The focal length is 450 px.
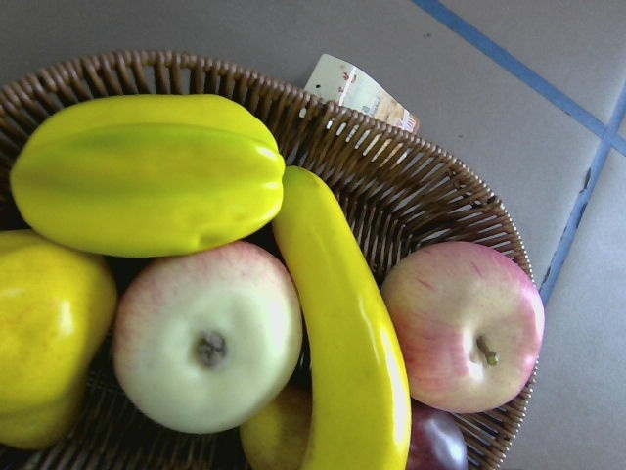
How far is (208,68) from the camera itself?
192mm

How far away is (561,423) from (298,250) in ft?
0.86

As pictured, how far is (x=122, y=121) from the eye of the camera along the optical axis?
0.16 m

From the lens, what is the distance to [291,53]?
9.78 inches

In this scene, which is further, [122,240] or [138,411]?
[138,411]

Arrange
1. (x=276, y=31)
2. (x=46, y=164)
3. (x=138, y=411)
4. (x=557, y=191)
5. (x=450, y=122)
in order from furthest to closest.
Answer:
(x=557, y=191) > (x=450, y=122) > (x=276, y=31) > (x=138, y=411) > (x=46, y=164)

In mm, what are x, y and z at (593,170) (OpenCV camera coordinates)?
(196, -44, 317)

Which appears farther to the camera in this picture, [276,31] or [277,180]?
[276,31]

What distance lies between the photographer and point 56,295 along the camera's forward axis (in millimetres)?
153

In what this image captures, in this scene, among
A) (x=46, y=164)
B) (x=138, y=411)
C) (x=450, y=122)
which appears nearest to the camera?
(x=46, y=164)

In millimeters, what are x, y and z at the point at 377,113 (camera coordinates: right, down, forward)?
(36, -69, 260)

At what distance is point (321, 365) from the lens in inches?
6.75

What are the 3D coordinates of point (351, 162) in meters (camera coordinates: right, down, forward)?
(0.019, -0.037, 0.234)

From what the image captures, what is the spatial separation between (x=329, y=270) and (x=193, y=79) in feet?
0.33

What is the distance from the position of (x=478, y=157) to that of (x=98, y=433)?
0.861 ft

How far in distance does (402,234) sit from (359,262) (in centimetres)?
9.0

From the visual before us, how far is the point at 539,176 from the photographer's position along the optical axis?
0.30 metres

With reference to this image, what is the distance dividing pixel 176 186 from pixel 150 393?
0.07m

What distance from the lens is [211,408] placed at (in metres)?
0.16

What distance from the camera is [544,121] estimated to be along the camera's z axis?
11.88 inches

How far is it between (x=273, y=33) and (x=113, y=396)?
0.20 meters

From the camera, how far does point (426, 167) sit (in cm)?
23.4

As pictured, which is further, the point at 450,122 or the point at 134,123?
the point at 450,122
